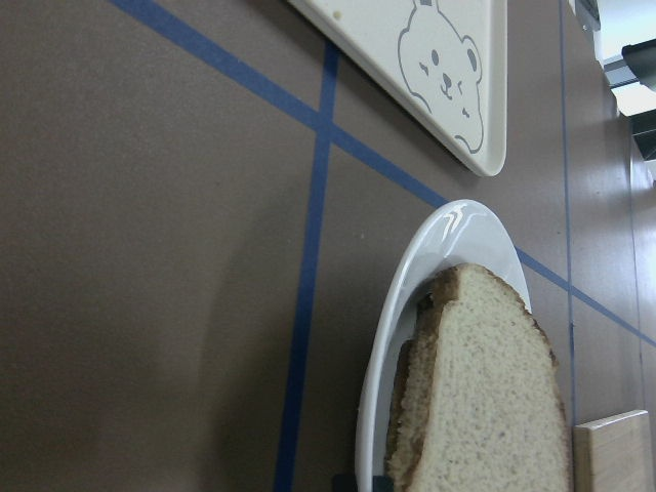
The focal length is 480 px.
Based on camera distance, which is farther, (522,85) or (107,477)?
(522,85)

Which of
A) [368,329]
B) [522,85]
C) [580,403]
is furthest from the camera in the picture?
[580,403]

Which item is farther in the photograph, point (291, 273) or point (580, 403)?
point (580, 403)

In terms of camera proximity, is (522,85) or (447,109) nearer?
(447,109)

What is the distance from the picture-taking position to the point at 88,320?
0.136 metres

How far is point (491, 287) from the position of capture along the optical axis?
232 millimetres

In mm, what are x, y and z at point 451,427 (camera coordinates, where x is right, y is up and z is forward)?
(47, -69, 181)

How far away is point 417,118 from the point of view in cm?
27.7

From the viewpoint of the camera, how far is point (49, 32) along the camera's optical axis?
13.6 centimetres

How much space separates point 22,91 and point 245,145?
7.7cm

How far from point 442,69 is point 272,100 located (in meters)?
0.165

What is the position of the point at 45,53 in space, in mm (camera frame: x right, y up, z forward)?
(-80, 55, 135)

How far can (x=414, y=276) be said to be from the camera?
0.203 meters

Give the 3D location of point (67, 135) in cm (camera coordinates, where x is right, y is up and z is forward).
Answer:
(-7.5, 3.2, 13.7)

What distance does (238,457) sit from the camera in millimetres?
169

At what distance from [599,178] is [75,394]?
69.8 centimetres

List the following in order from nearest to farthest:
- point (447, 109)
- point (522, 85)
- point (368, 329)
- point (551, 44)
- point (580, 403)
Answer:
point (368, 329)
point (447, 109)
point (522, 85)
point (580, 403)
point (551, 44)

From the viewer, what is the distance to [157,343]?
15.0 cm

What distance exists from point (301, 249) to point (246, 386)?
61mm

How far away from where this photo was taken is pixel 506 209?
387 millimetres

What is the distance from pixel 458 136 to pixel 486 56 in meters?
0.100

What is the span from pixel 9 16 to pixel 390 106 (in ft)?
0.611

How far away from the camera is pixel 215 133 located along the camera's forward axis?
176mm
